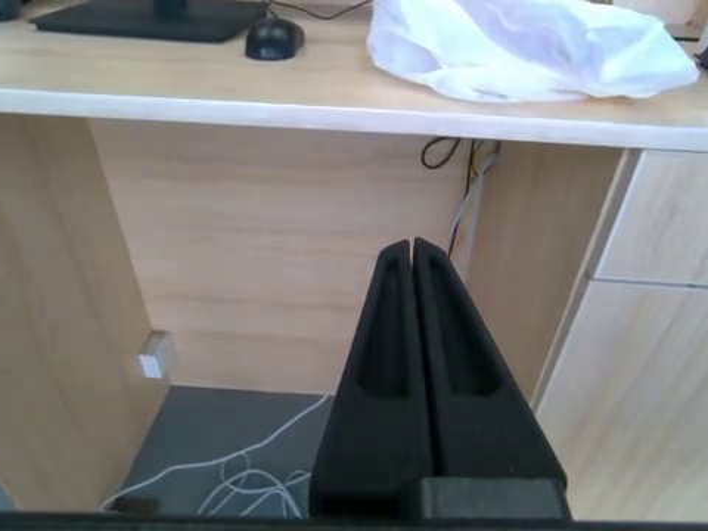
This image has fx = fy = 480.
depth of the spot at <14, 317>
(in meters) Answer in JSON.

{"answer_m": 0.807}

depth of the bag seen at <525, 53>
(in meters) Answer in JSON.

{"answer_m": 0.355}

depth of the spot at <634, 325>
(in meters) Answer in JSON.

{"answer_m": 0.503}

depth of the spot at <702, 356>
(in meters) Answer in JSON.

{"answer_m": 0.526}

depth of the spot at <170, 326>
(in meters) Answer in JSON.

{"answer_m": 1.271}

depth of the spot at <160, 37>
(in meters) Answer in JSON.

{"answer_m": 0.537}

